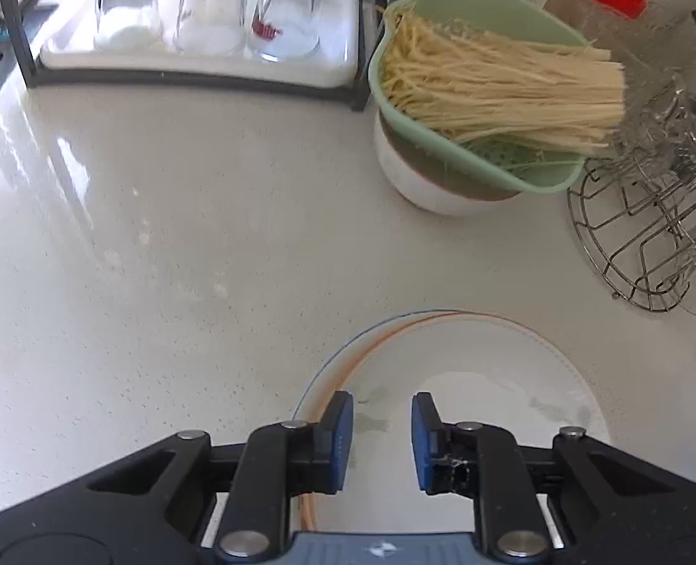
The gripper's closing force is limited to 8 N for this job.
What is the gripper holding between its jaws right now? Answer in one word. Nothing
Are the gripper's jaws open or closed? They are open
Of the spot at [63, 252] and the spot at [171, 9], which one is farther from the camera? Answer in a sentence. The spot at [171, 9] lies farther out.
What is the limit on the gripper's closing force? The closing force is limited to 8 N.
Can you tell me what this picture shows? A robot gripper is over stacked plates on a pale countertop, with dry noodles in a green basket, a wire rack and some glasses on a tray nearby.
